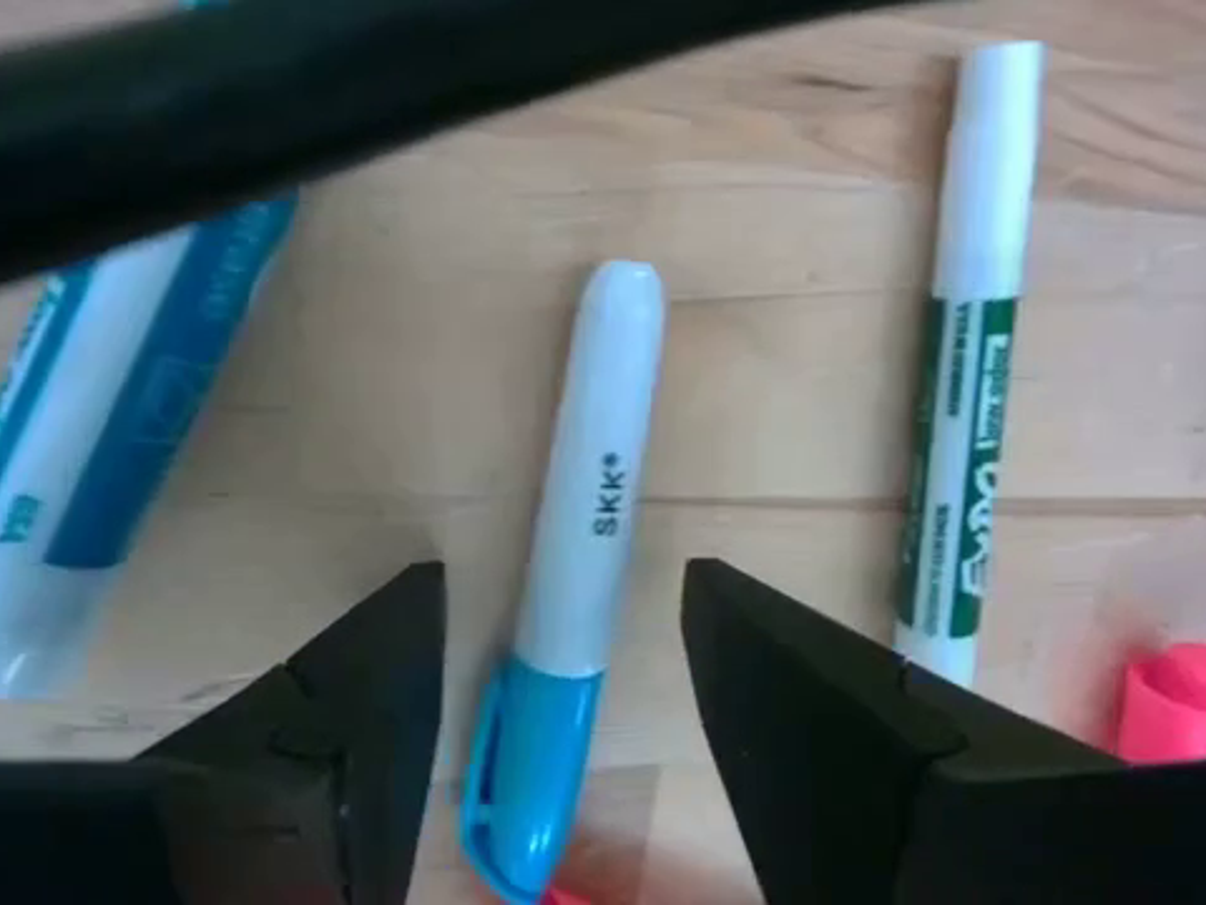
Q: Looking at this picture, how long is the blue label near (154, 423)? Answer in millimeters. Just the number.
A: 36
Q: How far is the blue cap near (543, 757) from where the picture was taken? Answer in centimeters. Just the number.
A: 9.0
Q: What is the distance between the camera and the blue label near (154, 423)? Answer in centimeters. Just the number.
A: 7.2
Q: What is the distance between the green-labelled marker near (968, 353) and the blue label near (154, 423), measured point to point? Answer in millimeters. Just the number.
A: 85
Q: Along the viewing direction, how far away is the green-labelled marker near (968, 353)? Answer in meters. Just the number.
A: 0.090
